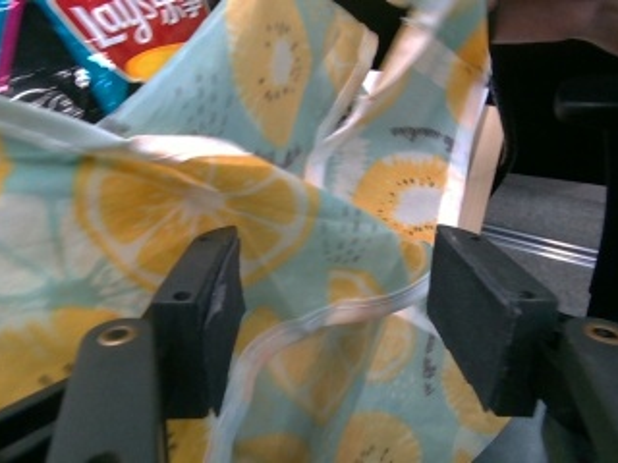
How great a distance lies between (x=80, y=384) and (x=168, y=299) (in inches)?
0.73

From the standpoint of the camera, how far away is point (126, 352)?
0.060m

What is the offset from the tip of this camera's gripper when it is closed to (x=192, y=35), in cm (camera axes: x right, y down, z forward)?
(-4.4, -7.2, 2.3)

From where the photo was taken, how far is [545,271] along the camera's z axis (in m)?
1.215

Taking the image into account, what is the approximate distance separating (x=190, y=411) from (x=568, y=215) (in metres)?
1.569

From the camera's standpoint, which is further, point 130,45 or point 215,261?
point 130,45

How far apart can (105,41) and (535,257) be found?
136.1 cm

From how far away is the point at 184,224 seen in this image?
0.318 feet

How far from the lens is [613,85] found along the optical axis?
371mm

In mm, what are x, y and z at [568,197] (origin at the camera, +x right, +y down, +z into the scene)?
(883, -115, 1447)

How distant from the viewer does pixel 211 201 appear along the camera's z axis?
0.323ft

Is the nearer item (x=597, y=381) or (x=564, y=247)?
(x=597, y=381)

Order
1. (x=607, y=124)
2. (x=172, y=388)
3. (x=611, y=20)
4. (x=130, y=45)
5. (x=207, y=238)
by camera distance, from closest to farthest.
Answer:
(x=172, y=388) → (x=207, y=238) → (x=130, y=45) → (x=611, y=20) → (x=607, y=124)

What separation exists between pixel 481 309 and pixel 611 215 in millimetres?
448

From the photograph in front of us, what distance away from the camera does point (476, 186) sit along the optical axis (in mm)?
368

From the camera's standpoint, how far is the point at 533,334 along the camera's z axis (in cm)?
7.0

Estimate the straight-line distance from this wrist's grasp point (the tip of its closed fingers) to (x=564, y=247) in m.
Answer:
1.390

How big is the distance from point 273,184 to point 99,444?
72mm

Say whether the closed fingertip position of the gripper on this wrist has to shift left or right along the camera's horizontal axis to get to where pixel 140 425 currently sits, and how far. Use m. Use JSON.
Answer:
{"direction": "left", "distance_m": 0.025}

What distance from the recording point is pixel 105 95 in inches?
4.32

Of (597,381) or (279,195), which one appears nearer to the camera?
(597,381)

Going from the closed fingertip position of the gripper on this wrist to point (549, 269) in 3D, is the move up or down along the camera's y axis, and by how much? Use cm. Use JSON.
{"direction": "down", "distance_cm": 10.0}

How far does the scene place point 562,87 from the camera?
0.389m

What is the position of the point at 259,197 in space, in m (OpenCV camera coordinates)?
(-0.012, -0.008, 0.104)

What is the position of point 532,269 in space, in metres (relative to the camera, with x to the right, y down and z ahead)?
(0.641, 0.108, 1.223)

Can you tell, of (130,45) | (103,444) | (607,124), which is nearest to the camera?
(103,444)

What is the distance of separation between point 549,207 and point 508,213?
0.476 ft
